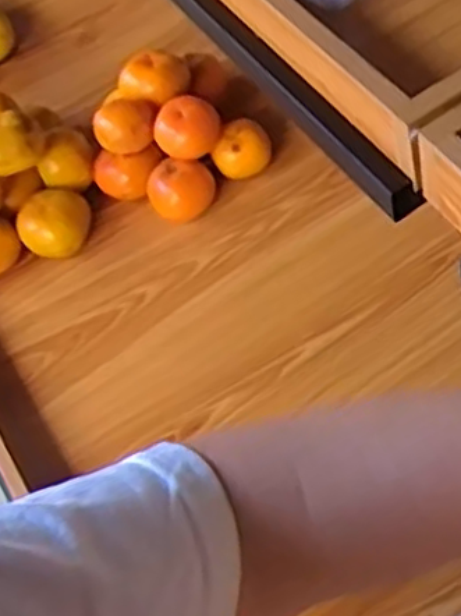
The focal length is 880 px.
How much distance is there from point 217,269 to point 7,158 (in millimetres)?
288

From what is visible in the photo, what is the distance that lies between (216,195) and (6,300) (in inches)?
11.27

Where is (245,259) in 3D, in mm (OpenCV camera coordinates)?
(20, -58, 1068)

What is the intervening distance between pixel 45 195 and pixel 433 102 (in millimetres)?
671

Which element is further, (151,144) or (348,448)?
(151,144)

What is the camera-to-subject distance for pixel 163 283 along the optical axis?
3.515 feet

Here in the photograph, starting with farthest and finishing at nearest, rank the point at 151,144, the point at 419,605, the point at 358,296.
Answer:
1. the point at 151,144
2. the point at 358,296
3. the point at 419,605

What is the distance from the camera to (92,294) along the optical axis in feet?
3.571

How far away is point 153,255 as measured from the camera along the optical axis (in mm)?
1095

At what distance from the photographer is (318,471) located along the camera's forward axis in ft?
1.198

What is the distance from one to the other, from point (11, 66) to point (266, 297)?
0.618 m

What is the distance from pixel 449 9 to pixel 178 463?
42.1 cm

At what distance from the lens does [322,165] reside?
3.609 ft

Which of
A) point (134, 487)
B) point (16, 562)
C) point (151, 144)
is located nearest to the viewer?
point (16, 562)

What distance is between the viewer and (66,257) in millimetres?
1121

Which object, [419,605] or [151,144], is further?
[151,144]

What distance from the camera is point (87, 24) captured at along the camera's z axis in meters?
1.376

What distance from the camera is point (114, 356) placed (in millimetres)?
1023

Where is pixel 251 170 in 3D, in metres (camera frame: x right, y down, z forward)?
(0.027, -0.173, 1.108)

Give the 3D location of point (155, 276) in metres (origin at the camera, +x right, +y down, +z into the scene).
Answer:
(-0.089, -0.038, 1.078)

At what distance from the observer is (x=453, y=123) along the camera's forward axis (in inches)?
19.72

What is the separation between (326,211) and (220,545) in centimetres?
75.9

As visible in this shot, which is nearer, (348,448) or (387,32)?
(348,448)
